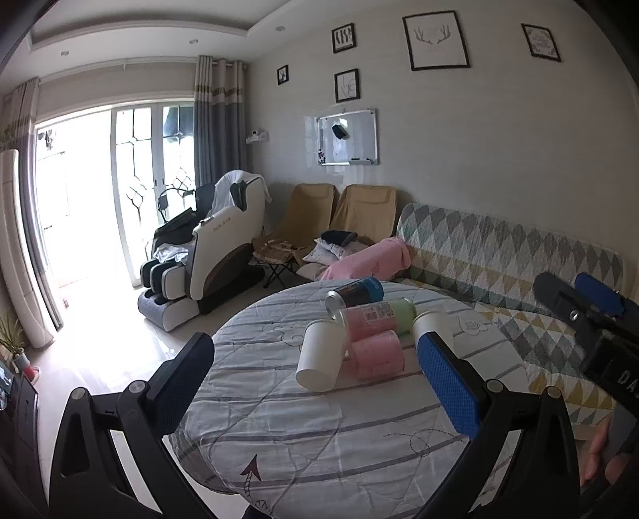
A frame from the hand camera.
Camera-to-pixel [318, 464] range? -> 192mm
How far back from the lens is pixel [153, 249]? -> 1772mm
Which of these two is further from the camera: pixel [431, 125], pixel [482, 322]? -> Pixel [431, 125]
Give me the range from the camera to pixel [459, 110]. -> 1085mm
